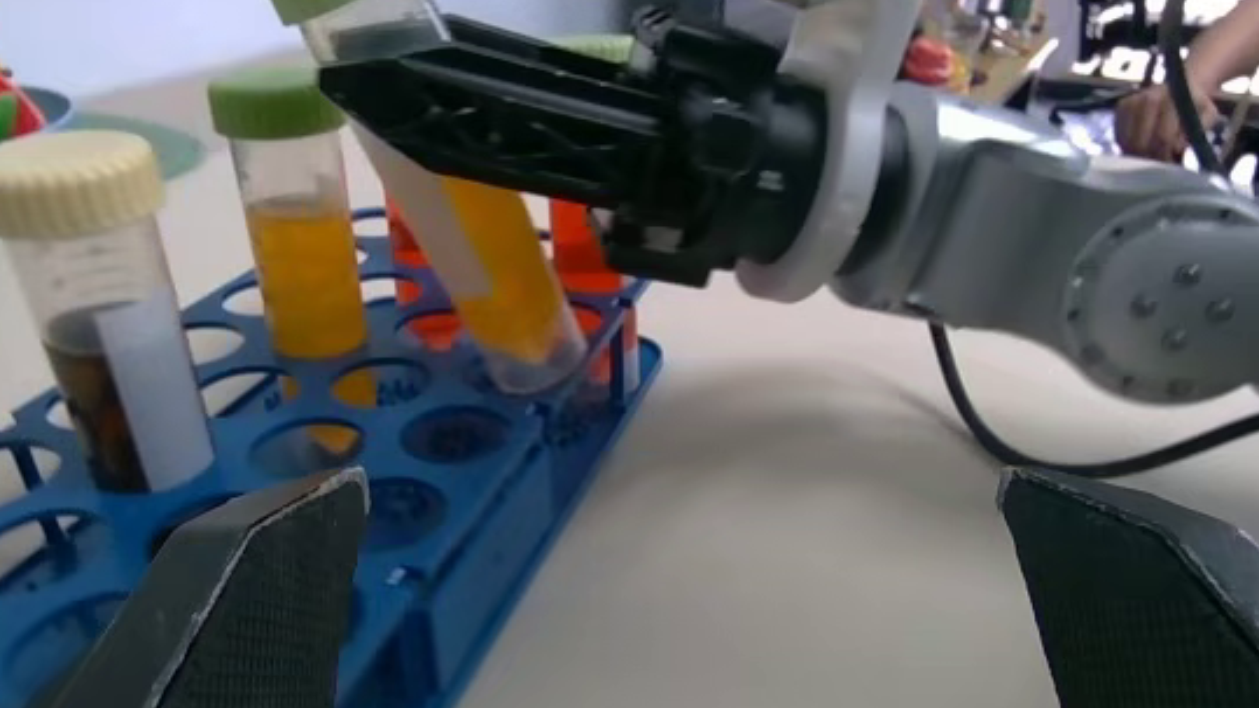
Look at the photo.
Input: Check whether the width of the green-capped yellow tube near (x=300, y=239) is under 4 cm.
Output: yes
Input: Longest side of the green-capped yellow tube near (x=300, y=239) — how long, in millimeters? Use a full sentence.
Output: The object referred to as the green-capped yellow tube near (x=300, y=239) is roughly 79 mm long.
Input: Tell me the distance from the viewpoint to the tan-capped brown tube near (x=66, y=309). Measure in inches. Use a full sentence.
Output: The camera sees the tan-capped brown tube near (x=66, y=309) at a depth of 7.2 in.
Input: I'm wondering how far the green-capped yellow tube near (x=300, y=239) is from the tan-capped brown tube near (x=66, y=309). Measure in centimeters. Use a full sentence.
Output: Going straight from the tan-capped brown tube near (x=66, y=309) to the green-capped yellow tube near (x=300, y=239) covers 7.4 cm.
